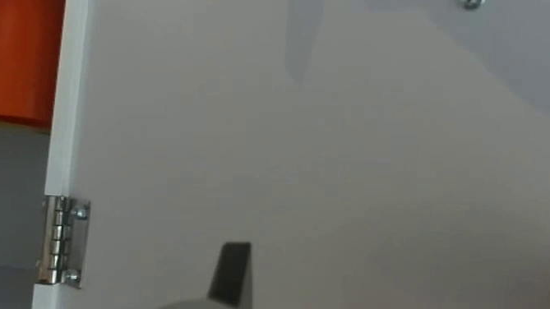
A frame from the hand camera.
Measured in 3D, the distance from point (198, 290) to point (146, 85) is 3.9 inches.
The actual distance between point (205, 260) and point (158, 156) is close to 2.1 inches.
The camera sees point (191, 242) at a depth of 10.9 inches.
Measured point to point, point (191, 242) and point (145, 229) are 1.0 inches apart.
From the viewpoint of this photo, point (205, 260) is 10.8 inches away.
